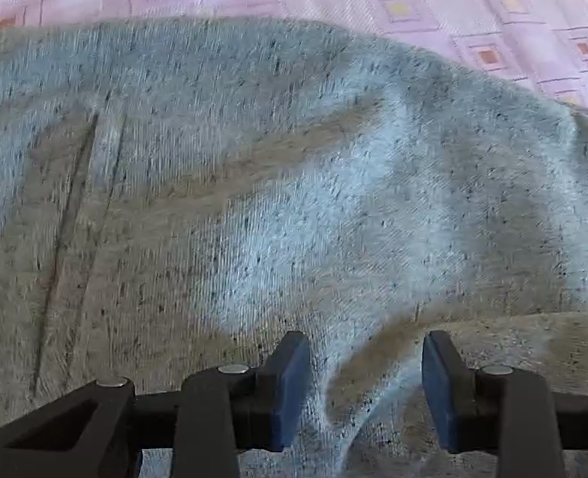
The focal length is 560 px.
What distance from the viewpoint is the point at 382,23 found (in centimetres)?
26.9

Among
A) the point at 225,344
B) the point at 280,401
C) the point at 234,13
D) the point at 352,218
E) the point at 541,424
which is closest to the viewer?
the point at 541,424

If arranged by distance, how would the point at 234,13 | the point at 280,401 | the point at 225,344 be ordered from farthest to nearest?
the point at 234,13 > the point at 225,344 > the point at 280,401

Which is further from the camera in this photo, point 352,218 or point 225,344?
point 352,218

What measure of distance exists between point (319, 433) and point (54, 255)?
102 millimetres

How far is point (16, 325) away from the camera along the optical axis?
0.537 ft

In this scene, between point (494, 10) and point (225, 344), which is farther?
point (494, 10)

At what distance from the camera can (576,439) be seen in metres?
0.082

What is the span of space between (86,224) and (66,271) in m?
0.017

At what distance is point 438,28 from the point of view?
277 millimetres

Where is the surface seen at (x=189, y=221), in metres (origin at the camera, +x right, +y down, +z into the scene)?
(-0.034, -0.006, 0.181)

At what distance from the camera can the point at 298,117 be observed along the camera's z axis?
0.208 m

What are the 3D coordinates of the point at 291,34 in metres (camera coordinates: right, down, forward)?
(-0.002, -0.080, 0.210)

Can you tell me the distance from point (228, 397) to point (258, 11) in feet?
0.698

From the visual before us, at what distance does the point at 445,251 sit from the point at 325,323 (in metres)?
0.057

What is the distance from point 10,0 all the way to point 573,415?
28.4 cm

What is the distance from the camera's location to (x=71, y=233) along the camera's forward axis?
17.8cm

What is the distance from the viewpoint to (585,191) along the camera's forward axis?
0.771 feet

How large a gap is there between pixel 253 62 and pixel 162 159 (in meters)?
0.052

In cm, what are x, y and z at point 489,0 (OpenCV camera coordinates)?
(11.4, -14.4, 29.8)

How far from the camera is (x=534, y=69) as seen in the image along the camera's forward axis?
280 millimetres

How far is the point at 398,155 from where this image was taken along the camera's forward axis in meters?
0.212

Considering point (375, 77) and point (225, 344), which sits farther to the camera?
point (375, 77)
